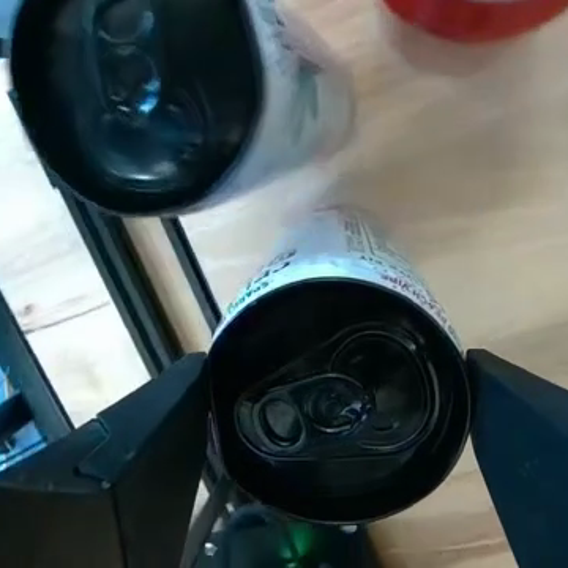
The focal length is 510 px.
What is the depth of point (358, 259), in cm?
11.2
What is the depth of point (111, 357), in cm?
35.9
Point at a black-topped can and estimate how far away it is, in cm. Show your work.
Position in the image: (341, 384)
Edges: (248, 286), (427, 494)
Apparent size = √((427 − 248)² + (494 − 286)²) = 274 px
Real size ≈ 5.5 cm
Depth = focal length × real size ÷ apparent size = 510 × 5.5 ÷ 274 = 10.2 cm
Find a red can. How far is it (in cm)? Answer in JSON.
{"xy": [461, 29], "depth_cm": 12.4}
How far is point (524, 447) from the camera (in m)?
0.081
